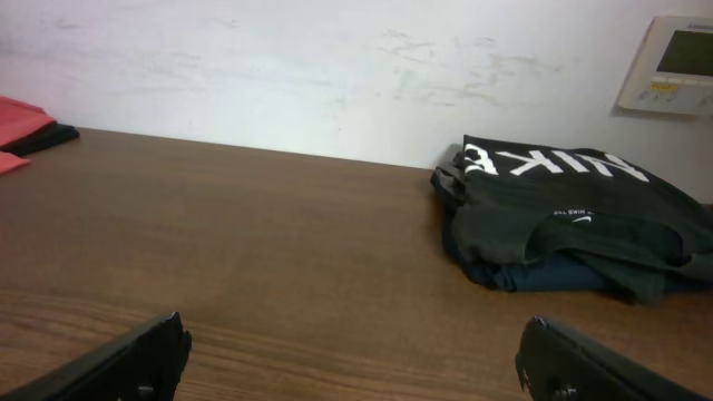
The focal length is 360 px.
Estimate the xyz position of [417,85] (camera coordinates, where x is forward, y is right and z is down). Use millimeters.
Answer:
(557, 99, -176)

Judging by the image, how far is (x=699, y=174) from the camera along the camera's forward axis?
57.7 centimetres

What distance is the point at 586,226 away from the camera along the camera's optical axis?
35.8 cm

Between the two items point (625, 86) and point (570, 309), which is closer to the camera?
point (570, 309)

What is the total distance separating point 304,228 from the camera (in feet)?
1.433

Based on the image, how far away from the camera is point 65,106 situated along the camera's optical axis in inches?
25.27

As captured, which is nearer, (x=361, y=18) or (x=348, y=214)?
(x=348, y=214)

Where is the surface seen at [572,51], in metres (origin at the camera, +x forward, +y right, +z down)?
(0.510, 0.311, -0.210)

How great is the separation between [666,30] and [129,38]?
2.552ft

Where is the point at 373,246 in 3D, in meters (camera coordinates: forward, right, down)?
(0.415, 0.023, 0.054)

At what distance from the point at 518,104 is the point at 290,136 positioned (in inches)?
14.62

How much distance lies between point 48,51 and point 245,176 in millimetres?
408

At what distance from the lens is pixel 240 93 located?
1.949 ft

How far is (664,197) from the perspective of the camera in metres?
0.418

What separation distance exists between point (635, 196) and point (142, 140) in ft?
2.400

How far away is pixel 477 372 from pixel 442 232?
192mm

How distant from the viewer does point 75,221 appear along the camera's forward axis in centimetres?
41.5

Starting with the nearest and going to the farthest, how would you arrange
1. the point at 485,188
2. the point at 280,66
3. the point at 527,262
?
the point at 527,262 < the point at 485,188 < the point at 280,66

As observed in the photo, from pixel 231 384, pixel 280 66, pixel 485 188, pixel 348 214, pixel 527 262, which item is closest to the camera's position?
pixel 231 384

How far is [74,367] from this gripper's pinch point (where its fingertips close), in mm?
59

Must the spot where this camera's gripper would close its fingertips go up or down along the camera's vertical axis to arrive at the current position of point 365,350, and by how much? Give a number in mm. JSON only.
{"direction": "down", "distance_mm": 87}

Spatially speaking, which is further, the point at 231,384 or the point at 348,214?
the point at 348,214

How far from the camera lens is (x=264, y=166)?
1.891 ft

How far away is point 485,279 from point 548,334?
0.300 meters

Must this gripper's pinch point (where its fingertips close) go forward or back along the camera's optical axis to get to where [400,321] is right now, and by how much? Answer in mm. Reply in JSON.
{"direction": "forward", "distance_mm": 226}

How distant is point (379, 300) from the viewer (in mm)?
343

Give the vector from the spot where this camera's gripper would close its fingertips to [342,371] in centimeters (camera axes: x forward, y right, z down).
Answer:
(17.9, -0.8, 9.6)
